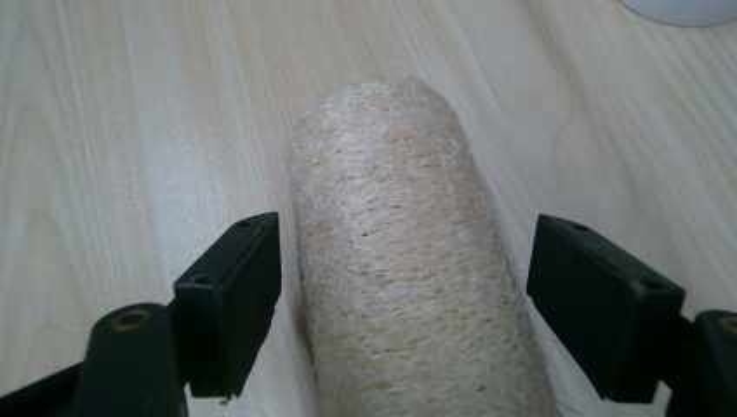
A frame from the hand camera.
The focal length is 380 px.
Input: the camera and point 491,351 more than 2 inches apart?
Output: Yes.
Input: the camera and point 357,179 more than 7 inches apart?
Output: No.
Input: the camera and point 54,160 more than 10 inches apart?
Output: No.
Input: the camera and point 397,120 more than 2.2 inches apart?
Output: Yes.
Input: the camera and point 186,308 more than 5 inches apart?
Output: No.
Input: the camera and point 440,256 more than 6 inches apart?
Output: No.
